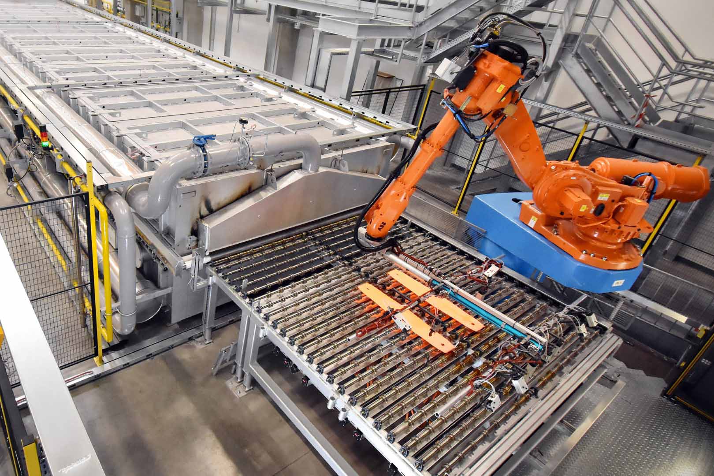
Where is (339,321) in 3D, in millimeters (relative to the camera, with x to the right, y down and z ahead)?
(-135, 634, 3264)

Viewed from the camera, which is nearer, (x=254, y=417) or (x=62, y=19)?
(x=254, y=417)

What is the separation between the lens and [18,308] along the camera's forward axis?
4.72 feet

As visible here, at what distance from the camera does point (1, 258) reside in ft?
5.29

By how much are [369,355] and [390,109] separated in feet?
24.1

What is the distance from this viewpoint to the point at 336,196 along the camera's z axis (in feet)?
15.0

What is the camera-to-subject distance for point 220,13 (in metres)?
14.3

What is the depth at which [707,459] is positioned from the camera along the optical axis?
3998mm

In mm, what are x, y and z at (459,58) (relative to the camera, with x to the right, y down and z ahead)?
(773, -1352, 3262)

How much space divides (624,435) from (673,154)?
409 cm

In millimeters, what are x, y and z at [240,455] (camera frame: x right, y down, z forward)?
(-892, 1671, 3322)

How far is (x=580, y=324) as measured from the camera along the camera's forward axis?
3.70 metres

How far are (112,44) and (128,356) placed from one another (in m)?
6.15

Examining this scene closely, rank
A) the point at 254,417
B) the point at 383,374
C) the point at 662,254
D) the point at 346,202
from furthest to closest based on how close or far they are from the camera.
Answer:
1. the point at 662,254
2. the point at 346,202
3. the point at 254,417
4. the point at 383,374

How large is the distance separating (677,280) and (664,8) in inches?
171

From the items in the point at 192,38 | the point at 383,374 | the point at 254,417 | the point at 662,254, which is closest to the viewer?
the point at 383,374

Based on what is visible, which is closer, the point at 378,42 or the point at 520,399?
the point at 520,399

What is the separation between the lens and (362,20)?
696 cm

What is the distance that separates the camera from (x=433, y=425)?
2627 mm

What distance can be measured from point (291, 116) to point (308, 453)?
3.77 m

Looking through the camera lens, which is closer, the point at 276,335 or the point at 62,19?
the point at 276,335

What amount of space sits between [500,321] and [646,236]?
4.33m

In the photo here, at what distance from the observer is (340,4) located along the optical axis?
859cm
